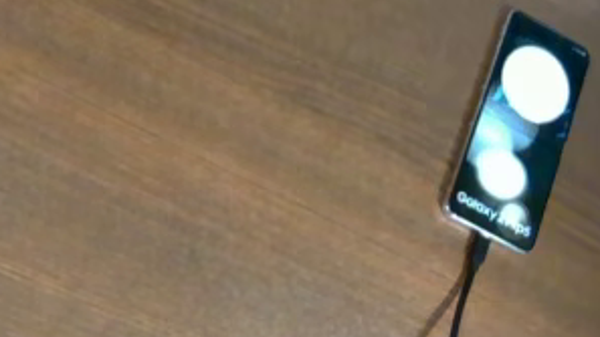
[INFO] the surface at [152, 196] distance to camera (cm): 38.5
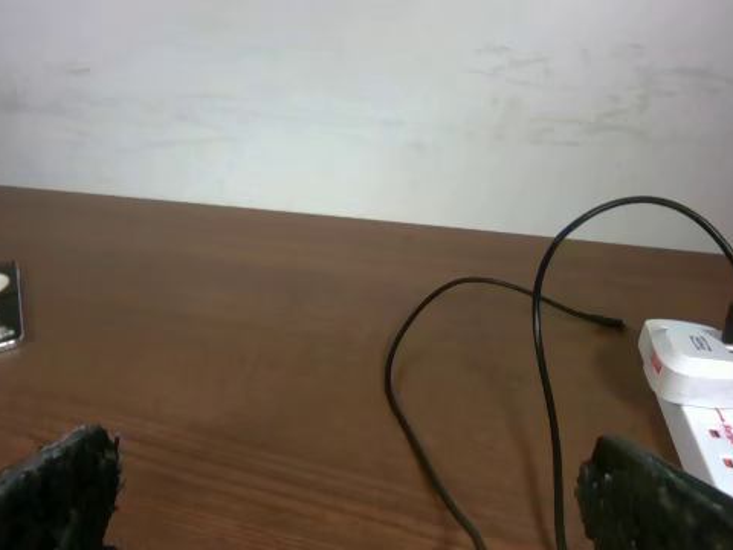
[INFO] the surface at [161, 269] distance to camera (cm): 52.2
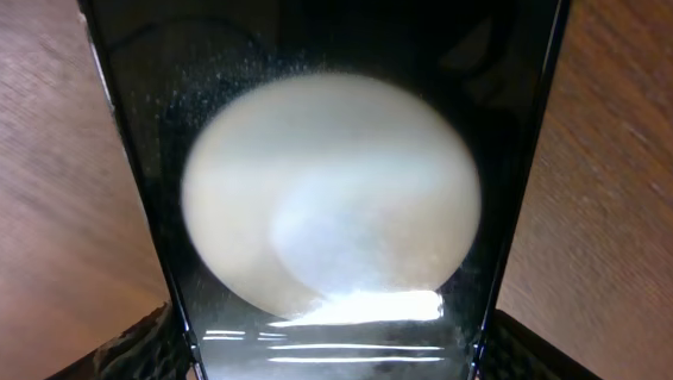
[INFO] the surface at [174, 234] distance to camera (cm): 7.2
